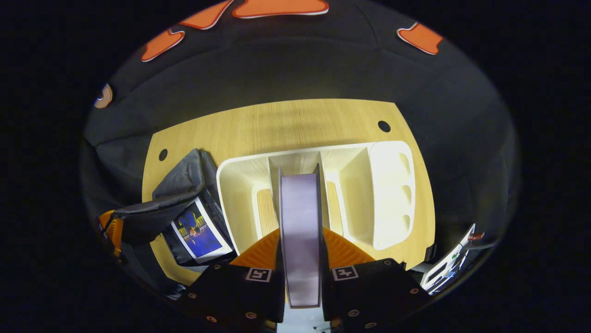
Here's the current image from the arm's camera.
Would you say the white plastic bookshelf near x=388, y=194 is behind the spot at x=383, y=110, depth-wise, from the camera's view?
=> no
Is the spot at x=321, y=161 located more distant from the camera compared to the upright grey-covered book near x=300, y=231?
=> yes
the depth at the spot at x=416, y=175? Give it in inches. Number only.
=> 15.6
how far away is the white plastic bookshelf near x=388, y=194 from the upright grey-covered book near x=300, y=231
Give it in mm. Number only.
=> 177
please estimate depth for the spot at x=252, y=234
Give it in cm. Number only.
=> 30.1
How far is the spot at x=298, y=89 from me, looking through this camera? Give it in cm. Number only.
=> 41.8
